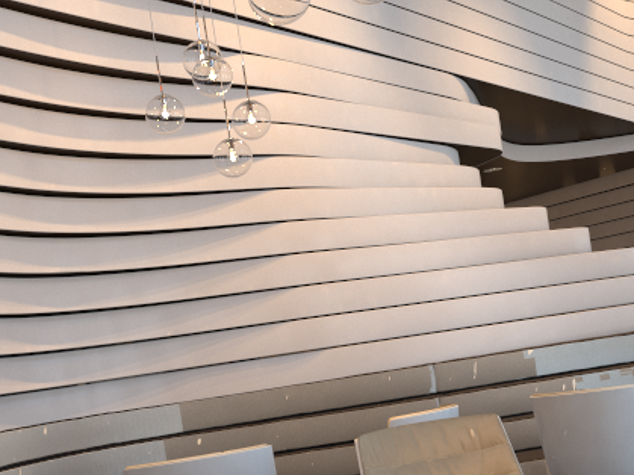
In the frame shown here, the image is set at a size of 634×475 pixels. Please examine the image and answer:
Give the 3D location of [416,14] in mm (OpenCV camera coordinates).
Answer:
(674, -1492, 9231)

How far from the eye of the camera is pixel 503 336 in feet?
25.4

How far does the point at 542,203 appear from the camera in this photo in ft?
57.7

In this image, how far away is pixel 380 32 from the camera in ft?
28.5

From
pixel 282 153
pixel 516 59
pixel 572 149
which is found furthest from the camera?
pixel 572 149

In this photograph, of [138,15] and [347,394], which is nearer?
[138,15]

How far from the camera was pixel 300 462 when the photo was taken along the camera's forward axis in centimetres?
703

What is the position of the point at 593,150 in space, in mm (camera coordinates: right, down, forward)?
(2924, -903, 14293)

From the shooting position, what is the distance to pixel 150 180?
22.4 ft

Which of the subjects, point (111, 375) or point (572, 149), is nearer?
point (111, 375)

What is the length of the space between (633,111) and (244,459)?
968cm

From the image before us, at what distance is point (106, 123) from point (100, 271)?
30.0 inches

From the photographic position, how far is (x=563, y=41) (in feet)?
39.0

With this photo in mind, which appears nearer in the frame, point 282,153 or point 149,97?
point 149,97

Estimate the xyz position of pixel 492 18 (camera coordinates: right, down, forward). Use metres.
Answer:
(1.34, -1.66, 10.46)

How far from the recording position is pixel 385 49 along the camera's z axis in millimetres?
8697

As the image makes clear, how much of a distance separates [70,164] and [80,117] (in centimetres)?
23

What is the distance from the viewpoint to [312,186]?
24.7 feet

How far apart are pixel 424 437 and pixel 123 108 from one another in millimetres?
2675

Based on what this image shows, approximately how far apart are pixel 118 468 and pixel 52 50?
7.30 ft

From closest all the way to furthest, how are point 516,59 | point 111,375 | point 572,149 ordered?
point 111,375 < point 516,59 < point 572,149

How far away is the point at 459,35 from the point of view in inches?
387

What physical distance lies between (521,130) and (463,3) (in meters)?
3.16
